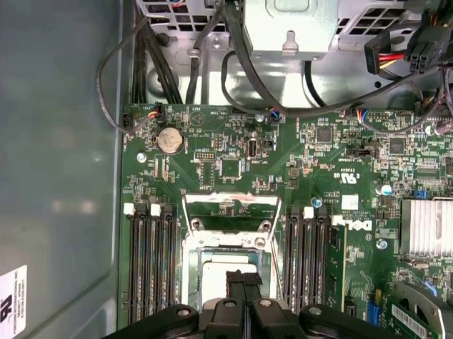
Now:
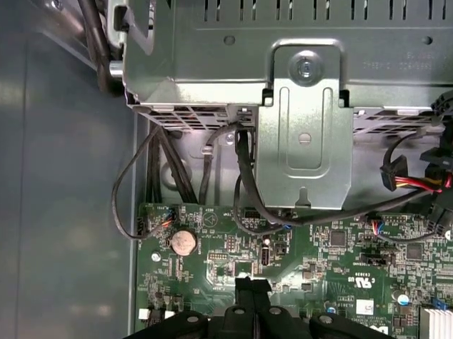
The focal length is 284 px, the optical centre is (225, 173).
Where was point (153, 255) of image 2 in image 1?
[139, 156]
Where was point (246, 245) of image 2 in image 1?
[234, 143]
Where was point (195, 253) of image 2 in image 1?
[182, 153]
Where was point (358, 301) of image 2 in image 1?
[343, 197]
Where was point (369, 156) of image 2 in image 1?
[353, 61]
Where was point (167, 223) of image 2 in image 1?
[153, 113]
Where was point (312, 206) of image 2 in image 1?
[300, 48]
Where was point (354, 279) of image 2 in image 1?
[340, 175]
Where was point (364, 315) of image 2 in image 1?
[349, 211]
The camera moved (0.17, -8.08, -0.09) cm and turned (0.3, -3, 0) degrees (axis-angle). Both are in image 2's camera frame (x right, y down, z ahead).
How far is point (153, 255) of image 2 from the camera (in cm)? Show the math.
Match in image 1: (139, 156)
Lens distortion: small
With the camera's turn undone = (139, 156) rotated by (-0.3, 3, 0) degrees = (155, 158)
Parallax in y = 158 - 255 = -97 px
Pixels from centre = 158 - 173 = -15 px
Depth = (focal length × move down - pixels from centre × move ahead) / parallax = (284 × (-8.08) - (-15) × (-0.09)) / (-97) = (-2294.72 - 1.35) / (-97) = -2296.07 / (-97) = 23.7 cm
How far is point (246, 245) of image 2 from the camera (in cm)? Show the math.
Match in image 1: (234, 143)
Lens distortion: small
With the camera's turn undone = (234, 143) rotated by (-0.3, 3, 0) degrees = (249, 144)
Parallax in y = 144 - 245 = -101 px
Pixels from centre = 144 - 173 = -29 px
Depth = (focal length × move down - pixels from centre × move ahead) / parallax = (284 × (-8.08) - (-29) × (-0.09)) / (-101) = (-2294.72 - 2.61) / (-101) = -2297.33 / (-101) = 22.7 cm
